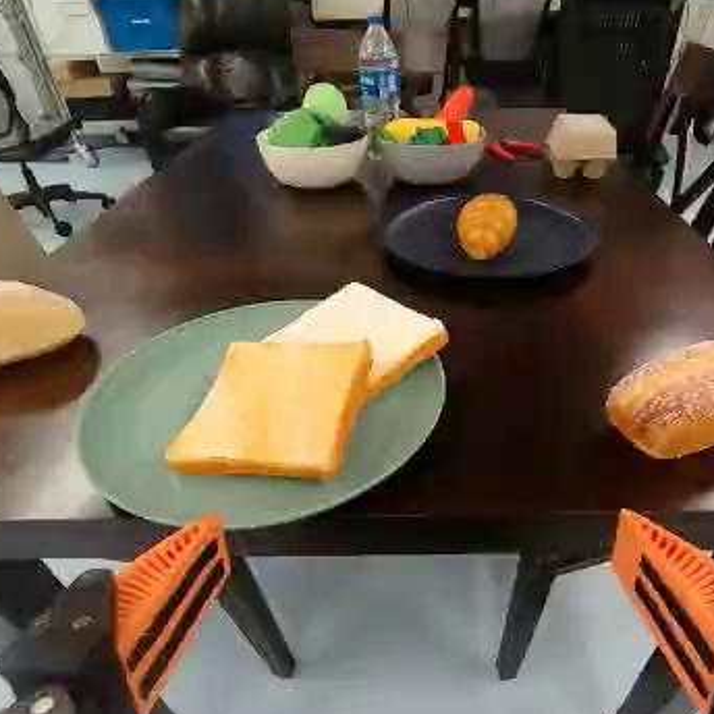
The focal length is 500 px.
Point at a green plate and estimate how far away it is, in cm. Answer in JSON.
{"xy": [133, 430], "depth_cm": 32.5}
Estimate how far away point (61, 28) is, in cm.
273.1
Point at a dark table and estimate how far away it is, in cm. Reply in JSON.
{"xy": [536, 378], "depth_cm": 38.8}
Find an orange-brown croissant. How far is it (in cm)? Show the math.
Pixel: (486, 227)
Edges: (455, 226), (515, 226)
Size in pixels = 515 - 455 = 60 px
Physical size ≈ 6.7 cm
Depth = focal length × physical size / size in pixels = 500 × 6.7 / 60 = 55.8 cm
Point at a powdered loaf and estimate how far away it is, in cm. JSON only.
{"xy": [708, 399], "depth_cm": 30.0}
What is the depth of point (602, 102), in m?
2.899
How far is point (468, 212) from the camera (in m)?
0.553
